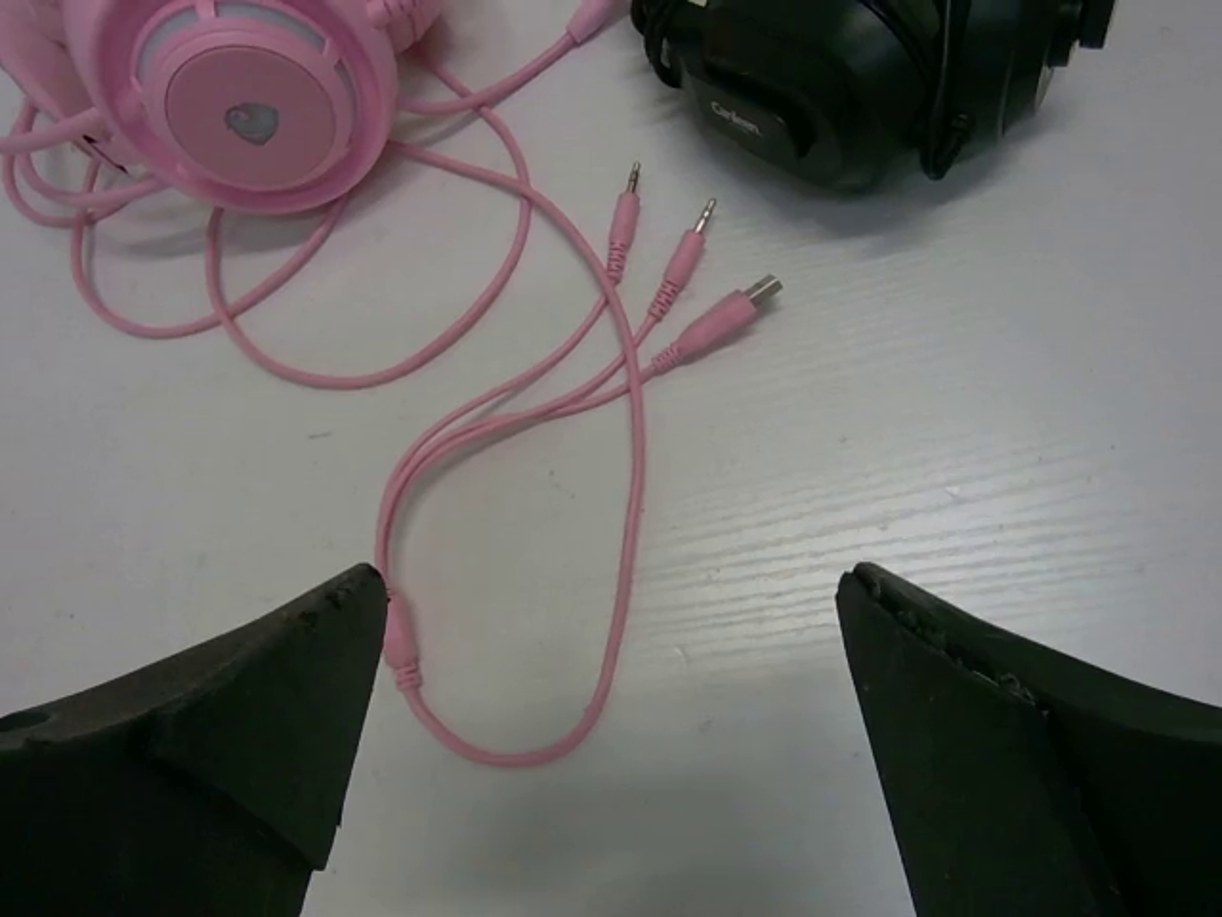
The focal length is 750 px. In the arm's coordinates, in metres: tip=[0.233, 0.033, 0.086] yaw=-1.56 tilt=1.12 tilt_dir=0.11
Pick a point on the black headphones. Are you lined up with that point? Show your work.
Black headphones: at (829, 86)
Spot straight below the gripper: (676, 614)
Gap right in the picture ≈ 0.057 m
Gap up in the picture ≈ 0.141 m
Picture right, in the arm's axes = (cos(yaw), sin(yaw)) = (cos(-1.56), sin(-1.56)) = (0.011, -1.000)
Picture up, in the arm's axes = (-sin(yaw), cos(yaw)) = (1.000, 0.011)
Move = gap right × picture right + gap up × picture up = 0.057 × (0.011, -1.000) + 0.141 × (1.000, 0.011) = (0.142, -0.055) m
New position = tip + move = (0.233, 0.033) + (0.142, -0.055) = (0.375, -0.022) m
Length of the move = √(0.142² + (-0.055)²) = 0.152 m
Lined up (within 0.02 m)? 0.152 ≥ 0.02, so no
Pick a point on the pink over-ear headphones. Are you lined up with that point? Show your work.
Pink over-ear headphones: at (256, 104)
Spot straight below the gripper: (676, 614)
Gap right in the picture ≈ -0.131 m
Gap up in the picture ≈ 0.170 m
Picture right, in the arm's axes = (cos(yaw), sin(yaw)) = (cos(-1.56), sin(-1.56)) = (0.011, -1.000)
Picture up, in the arm's axes = (-sin(yaw), cos(yaw)) = (1.000, 0.011)
Move = gap right × picture right + gap up × picture up = -0.131 × (0.011, -1.000) + 0.170 × (1.000, 0.011) = (0.169, 0.133) m
New position = tip + move = (0.233, 0.033) + (0.169, 0.133) = (0.402, 0.166) m
Length of the move = √(0.169² + 0.133²) = 0.215 m
Lined up (within 0.02 m)? 0.215 ≥ 0.02, so no
